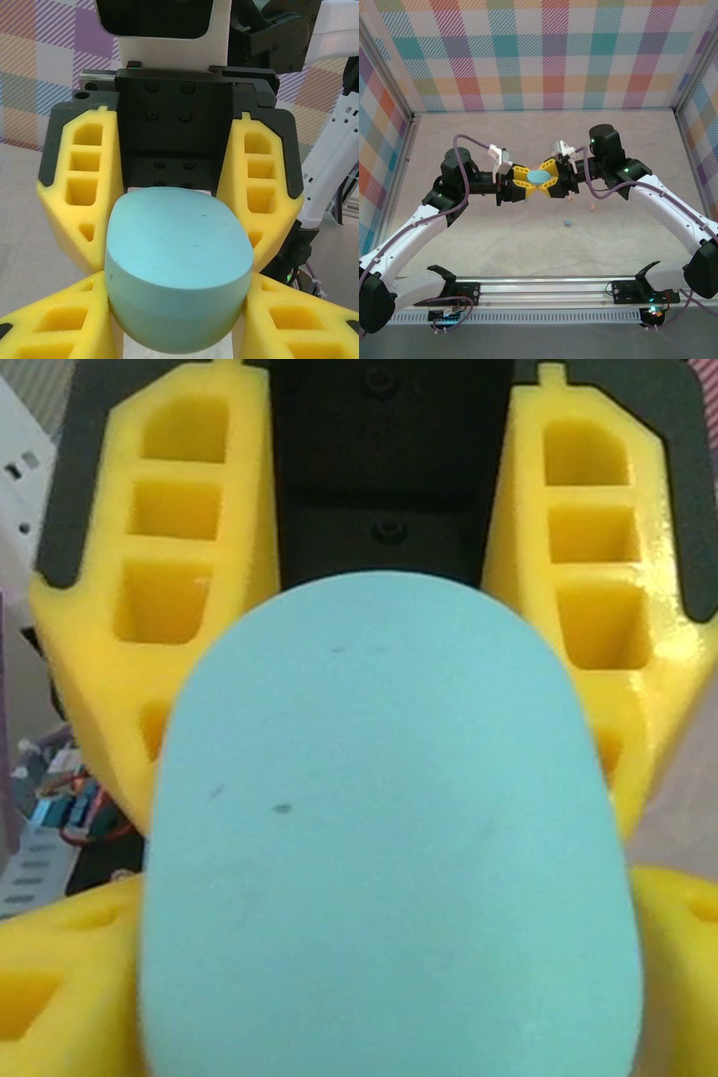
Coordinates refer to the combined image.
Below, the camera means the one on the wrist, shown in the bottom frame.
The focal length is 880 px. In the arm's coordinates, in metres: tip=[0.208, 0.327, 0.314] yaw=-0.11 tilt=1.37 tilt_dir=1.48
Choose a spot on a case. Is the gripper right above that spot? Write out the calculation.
Case: at (392, 853)
Where the gripper would land: (406, 918)
Error right in the image ~ 0.002 m
Error up in the image ~ -0.010 m, ignoring height (the point only appears above the landing spot because of the viewpoint)
Image right, in the arm's axes = (cos(yaw), sin(yaw)) = (cos(-0.11), sin(-0.11)) = (0.994, -0.110)
Image up, in the arm's axes = (-sin(yaw), cos(yaw)) = (0.110, 0.994)
Move = error right * image right + error up * image up = 0.002 * (0.994, -0.110) + (-0.010) * (0.110, 0.994) = (0.001, -0.010) m
Target = tip + move = (0.208, 0.327) + (0.001, -0.010) = (0.209, 0.317) m
Distance to move = sqrt(0.001**2 + (-0.010)**2) = 0.010 m
Lined up (within 0.02 m)? 0.010 < 0.02, so yes
